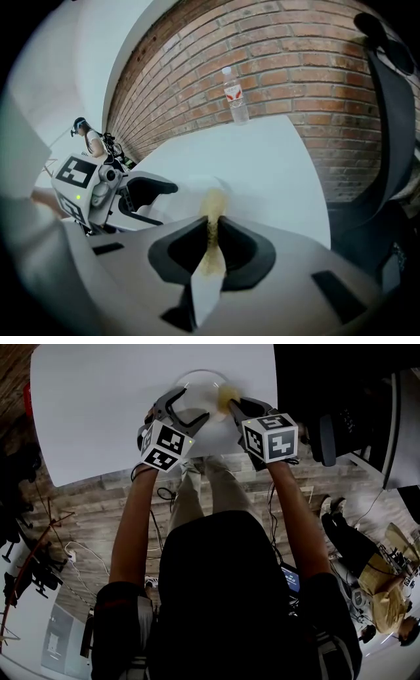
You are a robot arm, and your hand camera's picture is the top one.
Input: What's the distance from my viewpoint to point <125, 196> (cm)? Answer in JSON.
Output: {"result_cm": 15.1}
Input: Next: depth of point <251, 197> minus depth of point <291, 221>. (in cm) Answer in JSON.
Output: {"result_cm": 5.0}
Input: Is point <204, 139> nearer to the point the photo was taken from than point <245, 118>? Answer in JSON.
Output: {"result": false}
